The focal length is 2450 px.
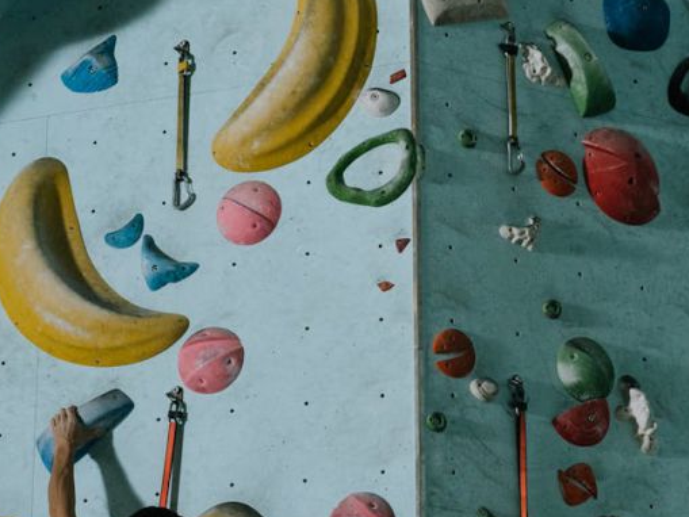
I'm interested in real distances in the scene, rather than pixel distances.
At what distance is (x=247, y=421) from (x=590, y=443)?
0.99 m

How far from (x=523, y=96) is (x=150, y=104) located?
1.13 meters

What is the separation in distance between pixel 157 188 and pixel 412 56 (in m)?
0.90

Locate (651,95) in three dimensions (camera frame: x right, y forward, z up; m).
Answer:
(0.93, 7.43, 0.49)

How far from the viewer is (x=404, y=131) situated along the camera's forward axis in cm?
692

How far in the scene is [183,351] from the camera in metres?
7.11

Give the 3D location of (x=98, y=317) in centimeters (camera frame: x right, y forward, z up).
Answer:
(-73, 724, -17)

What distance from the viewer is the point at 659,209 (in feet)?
24.0

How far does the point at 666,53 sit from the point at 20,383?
221 cm

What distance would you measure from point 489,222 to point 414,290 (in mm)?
351

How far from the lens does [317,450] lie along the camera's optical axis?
686 centimetres

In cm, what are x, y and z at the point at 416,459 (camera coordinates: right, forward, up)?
(20, 671, -55)

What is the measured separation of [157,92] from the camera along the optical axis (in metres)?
7.40

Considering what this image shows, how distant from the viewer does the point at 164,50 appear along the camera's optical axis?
7.42 metres

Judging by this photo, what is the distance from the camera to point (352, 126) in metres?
7.04

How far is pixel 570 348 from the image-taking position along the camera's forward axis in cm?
703

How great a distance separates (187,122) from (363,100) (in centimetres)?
60

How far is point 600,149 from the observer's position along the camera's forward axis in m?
7.23
